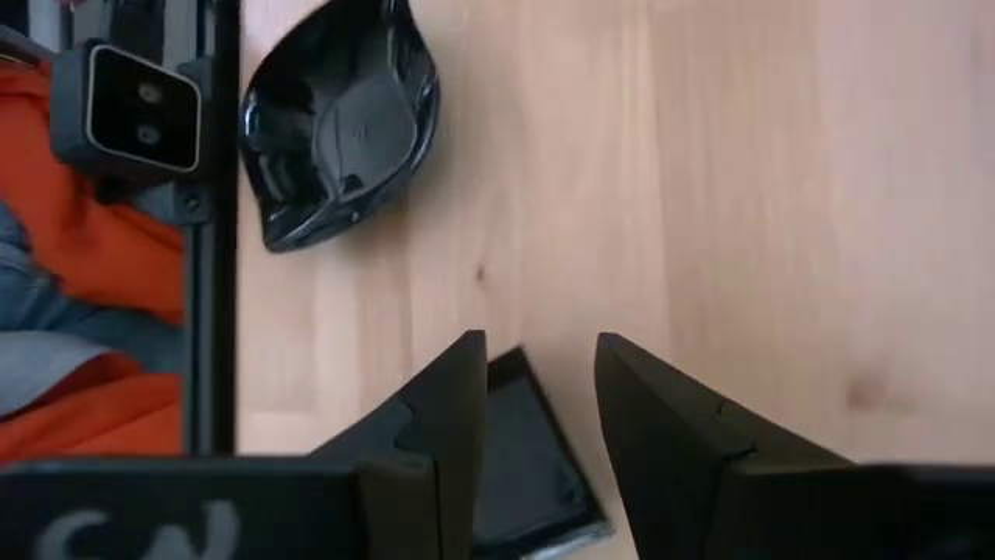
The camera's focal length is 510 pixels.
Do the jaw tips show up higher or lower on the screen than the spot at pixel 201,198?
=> Lower
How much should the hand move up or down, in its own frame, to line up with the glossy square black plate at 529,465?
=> 6 cm down
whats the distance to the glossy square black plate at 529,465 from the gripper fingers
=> Approximately 7 cm
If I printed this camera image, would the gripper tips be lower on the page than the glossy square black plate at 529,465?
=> No
